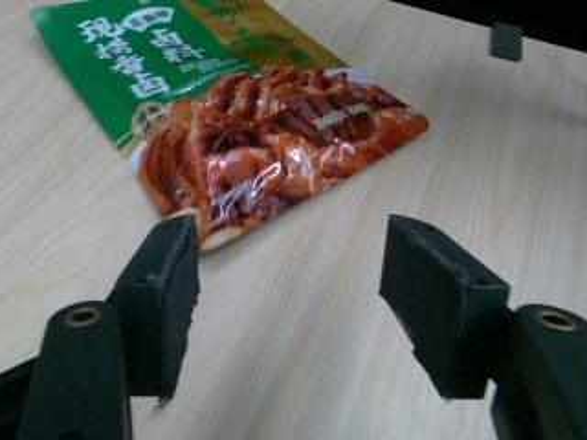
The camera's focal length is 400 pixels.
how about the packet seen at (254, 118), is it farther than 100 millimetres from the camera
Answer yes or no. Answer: Yes.
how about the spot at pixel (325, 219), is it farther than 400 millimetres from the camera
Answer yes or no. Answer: No.
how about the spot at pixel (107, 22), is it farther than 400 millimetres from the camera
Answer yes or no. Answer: No.
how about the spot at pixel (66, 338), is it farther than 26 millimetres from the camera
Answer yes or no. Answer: Yes.
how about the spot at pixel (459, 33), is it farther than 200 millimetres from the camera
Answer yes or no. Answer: Yes.
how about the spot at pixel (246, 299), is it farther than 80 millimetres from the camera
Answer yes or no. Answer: Yes.
